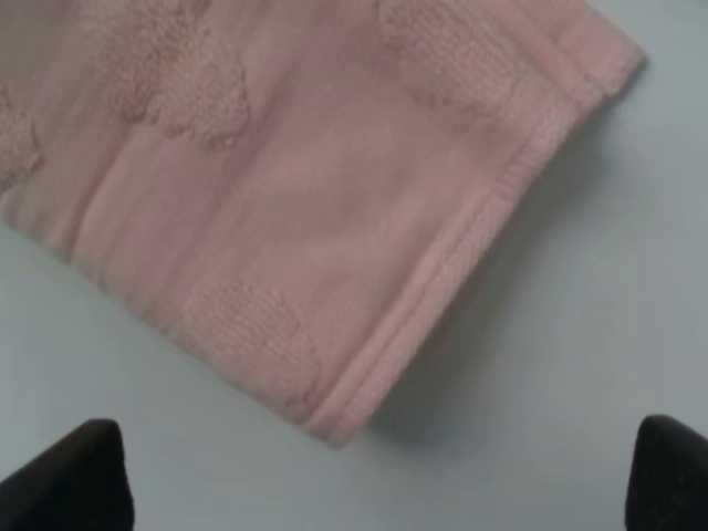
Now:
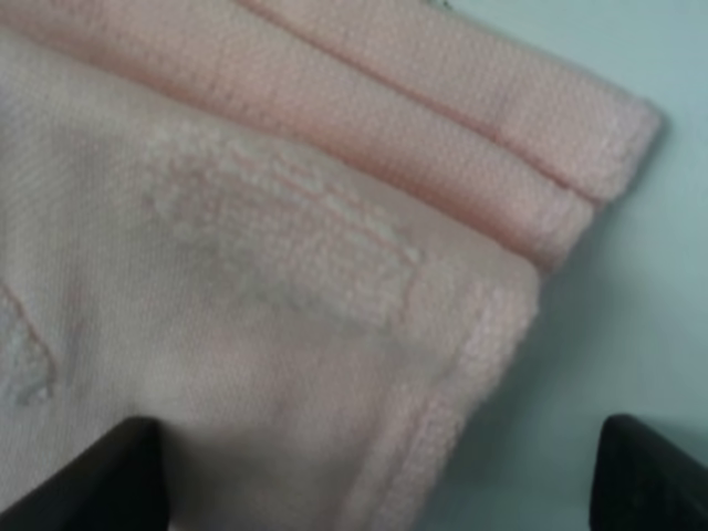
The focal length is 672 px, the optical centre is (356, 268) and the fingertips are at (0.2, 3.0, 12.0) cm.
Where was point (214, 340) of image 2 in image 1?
[368, 120]
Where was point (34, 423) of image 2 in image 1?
[210, 165]
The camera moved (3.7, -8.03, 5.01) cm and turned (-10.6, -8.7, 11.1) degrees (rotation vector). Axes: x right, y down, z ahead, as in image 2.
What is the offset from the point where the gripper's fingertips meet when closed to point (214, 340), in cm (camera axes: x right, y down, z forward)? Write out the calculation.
In image 1: (368, 120)
Lens distortion: small
With the camera's turn undone = (368, 120) rotated by (10.6, 8.7, -11.1) degrees = (431, -29)
Parallax in y = -29 - 340 = -369 px
Pixels from centre = -29 - 268 = -297 px
Depth = (focal length * move down - pixels from centre * move ahead) / parallax = (672 * (-8.03) - (-297) * 5.01) / (-369) = (-5396.16 - (-1487.97)) / (-369) = -3908.19 / (-369) = 10.6 cm
Right of the camera = (x - centre x) * depth / focal length = (214 - 356) * 10.6 / 672 = -2.2 cm
Down from the camera = (y - centre y) * depth / focal length = (340 - 268) * 10.6 / 672 = 1.1 cm
Offset = (right, down, depth) - fingertips = (-2.2, 1.1, 10.6) - (0.2, 3.0, 12.0) = (-2.4, -1.9, -1.4) cm
Between the fingers? no
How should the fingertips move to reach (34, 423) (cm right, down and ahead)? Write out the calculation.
In image 1: (210, 165)
Lens distortion: small
With the camera's turn undone = (210, 165) rotated by (10.6, 8.7, -11.1) degrees = (280, 59)
Parallax in y = 59 - 423 = -364 px
Pixels from centre = 59 - 268 = -209 px
Depth = (focal length * move down - pixels from centre * move ahead) / parallax = (672 * (-8.03) - (-209) * 5.01) / (-364) = (-5396.16 - (-1047.09)) / (-364) = -4349.07 / (-364) = 11.9 cm
Right of the camera = (x - centre x) * depth / focal length = (34 - 356) * 11.9 / 672 = -5.7 cm
Down from the camera = (y - centre y) * depth / focal length = (423 - 268) * 11.9 / 672 = 2.7 cm
Offset = (right, down, depth) - fingertips = (-5.7, 2.7, 11.9) - (0.2, 3.0, 12.0) = (-5.9, -0.3, -0.1) cm
Between the fingers? no
